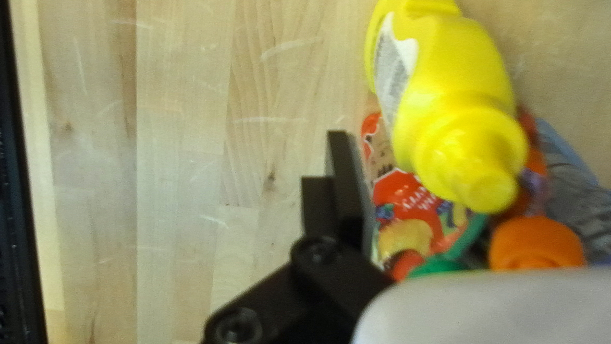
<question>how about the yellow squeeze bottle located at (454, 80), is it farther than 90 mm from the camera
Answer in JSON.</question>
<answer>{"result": true}</answer>
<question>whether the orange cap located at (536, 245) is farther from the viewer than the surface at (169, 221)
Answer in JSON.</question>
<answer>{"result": false}</answer>
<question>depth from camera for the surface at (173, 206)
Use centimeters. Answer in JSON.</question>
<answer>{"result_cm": 37.9}</answer>
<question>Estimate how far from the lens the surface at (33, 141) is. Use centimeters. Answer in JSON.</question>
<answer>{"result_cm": 35.1}</answer>
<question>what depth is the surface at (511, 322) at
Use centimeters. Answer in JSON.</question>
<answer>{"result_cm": 8.4}</answer>
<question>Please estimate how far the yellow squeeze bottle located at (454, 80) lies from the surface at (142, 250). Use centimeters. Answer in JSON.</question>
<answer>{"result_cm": 27.6}</answer>
